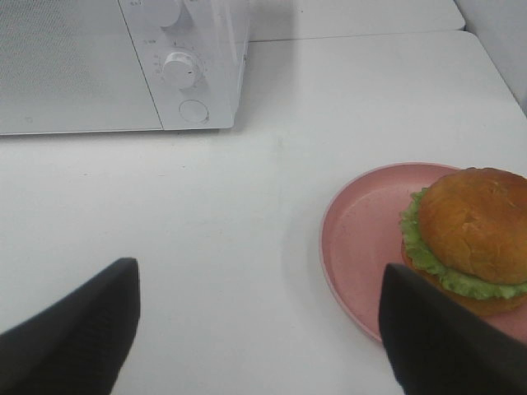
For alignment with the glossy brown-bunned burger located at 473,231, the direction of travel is right.
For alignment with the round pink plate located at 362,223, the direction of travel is right.
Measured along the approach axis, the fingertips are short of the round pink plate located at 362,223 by 27 centimeters.
